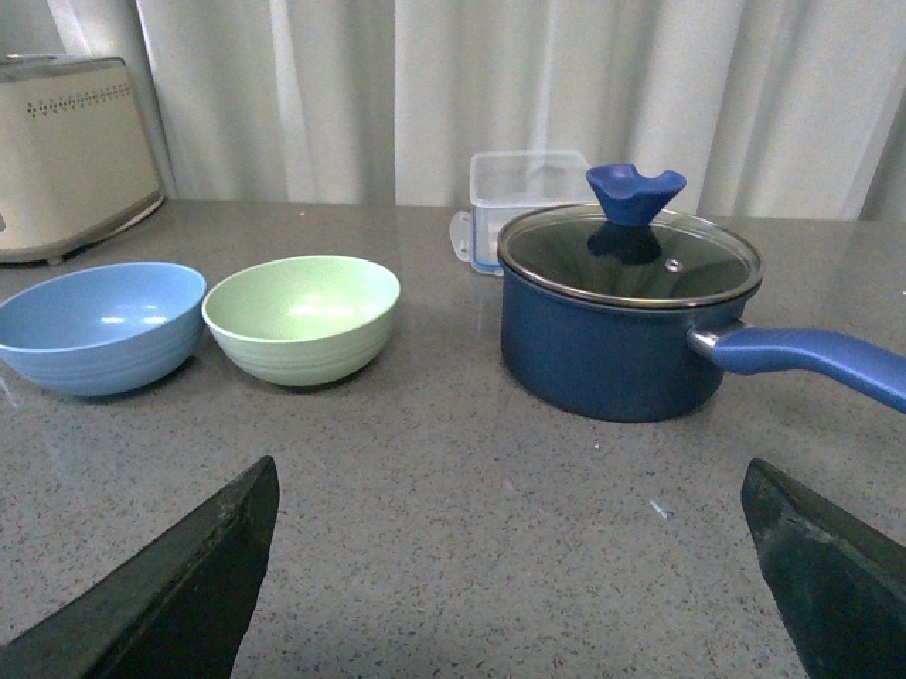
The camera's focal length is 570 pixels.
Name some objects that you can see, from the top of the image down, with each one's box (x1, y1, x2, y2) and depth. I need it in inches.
1. beige toaster: [0, 55, 163, 263], 23.3 in
2. clear plastic container: [450, 150, 595, 276], 28.8 in
3. blue pot with lid: [498, 164, 906, 422], 12.2 in
4. green bowl: [202, 256, 401, 386], 17.6 in
5. blue bowl: [0, 262, 207, 396], 17.0 in

